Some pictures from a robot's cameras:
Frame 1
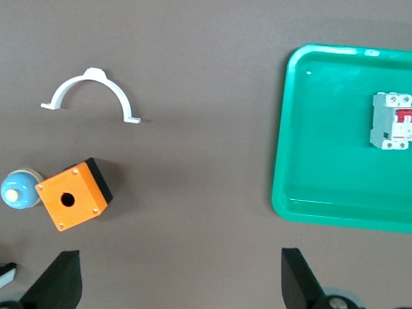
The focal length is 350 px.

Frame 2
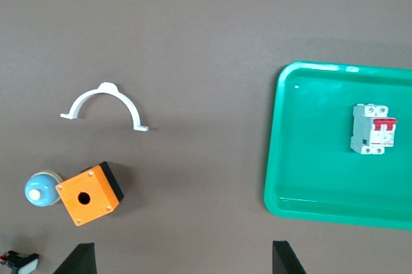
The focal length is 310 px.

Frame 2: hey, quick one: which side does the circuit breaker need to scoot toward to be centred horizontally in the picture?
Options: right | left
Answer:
left
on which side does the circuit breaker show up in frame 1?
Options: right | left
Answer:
right
